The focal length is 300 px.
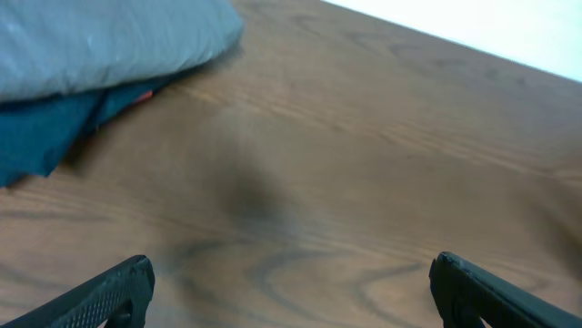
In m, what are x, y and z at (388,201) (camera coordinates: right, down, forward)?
(0.129, 0.050, 0.399)

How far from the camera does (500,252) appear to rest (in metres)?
0.406

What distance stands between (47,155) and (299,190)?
0.253 meters

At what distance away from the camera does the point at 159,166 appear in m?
0.336

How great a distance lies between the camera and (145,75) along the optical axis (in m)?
0.306

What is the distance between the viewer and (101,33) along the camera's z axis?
0.843 ft

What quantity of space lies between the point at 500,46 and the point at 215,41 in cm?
68.6

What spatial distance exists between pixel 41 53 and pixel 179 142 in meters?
0.159

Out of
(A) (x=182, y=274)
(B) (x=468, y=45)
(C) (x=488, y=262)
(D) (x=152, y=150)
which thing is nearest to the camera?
(A) (x=182, y=274)

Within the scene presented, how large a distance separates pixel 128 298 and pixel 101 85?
253 millimetres

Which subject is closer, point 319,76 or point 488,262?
point 488,262

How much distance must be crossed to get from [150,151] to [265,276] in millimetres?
193

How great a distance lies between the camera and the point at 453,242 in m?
0.393

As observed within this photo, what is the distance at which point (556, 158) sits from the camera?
0.558 m

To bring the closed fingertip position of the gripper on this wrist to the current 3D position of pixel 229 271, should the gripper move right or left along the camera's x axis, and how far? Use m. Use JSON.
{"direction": "left", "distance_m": 0.064}

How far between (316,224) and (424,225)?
0.504ft

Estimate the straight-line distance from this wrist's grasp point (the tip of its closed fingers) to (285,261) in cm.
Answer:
23.7

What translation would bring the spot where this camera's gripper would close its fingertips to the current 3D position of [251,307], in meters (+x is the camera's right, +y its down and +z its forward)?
(-0.040, 0.106, 0.193)

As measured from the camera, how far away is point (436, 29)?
0.658 meters

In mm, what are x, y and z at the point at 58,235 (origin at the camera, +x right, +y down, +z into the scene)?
(-220, 66, 274)

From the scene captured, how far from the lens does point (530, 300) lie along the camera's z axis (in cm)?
6.3

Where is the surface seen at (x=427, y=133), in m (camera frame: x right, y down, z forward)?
(0.225, -0.052, 0.491)

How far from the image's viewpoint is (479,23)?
2.117ft

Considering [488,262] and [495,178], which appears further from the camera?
[495,178]

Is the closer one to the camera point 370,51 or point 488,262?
point 488,262

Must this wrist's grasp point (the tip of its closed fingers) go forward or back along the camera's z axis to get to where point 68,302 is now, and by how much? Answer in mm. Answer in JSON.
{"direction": "back", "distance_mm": 33}

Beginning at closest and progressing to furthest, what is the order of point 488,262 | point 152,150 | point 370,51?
point 152,150, point 488,262, point 370,51
